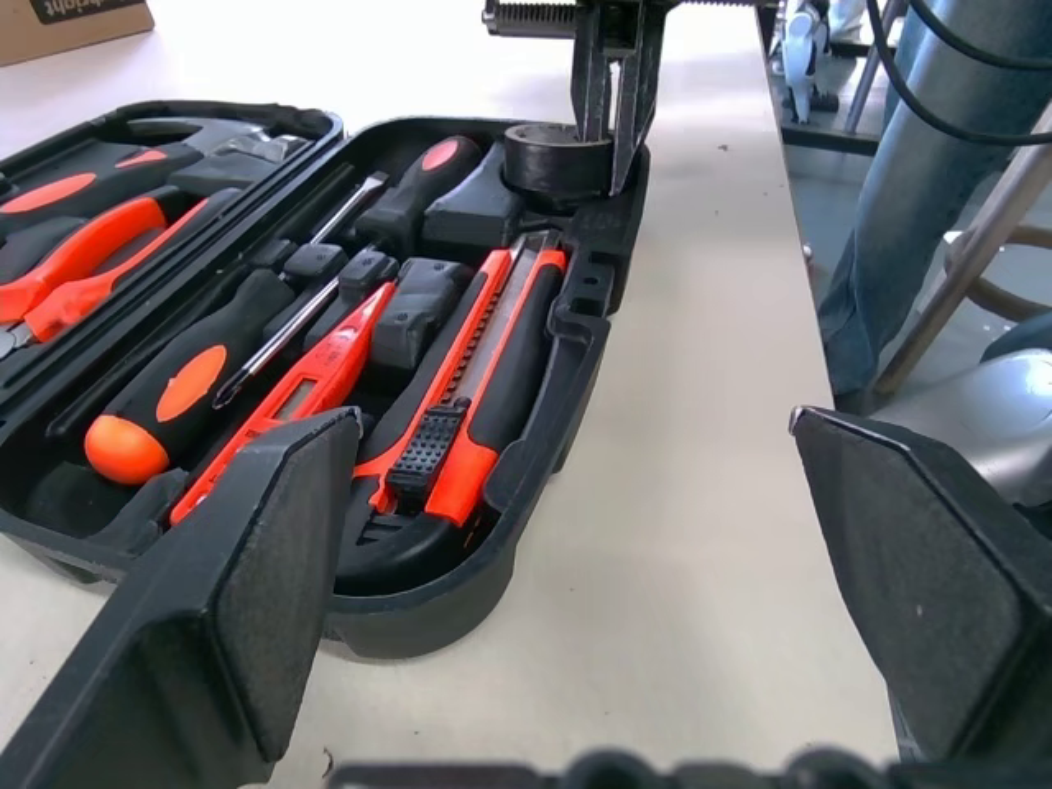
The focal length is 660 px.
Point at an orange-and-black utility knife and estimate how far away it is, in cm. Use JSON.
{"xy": [429, 456], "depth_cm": 16.2}
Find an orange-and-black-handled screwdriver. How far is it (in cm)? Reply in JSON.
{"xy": [319, 382], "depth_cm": 18.7}
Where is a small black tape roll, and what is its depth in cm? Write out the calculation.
Location: (549, 163)
Endpoints: (505, 161), (610, 161)
Size in pixels = 610 - 505 = 105 px
True size ≈ 4.1 cm
Distance from the camera = focal length * true size / size in pixels = 660 * 4.1 / 105 = 25.8 cm
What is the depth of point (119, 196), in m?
0.281
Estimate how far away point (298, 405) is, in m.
0.181
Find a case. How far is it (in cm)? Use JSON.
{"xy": [78, 521], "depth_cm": 16.9}
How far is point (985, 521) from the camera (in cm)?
6.6
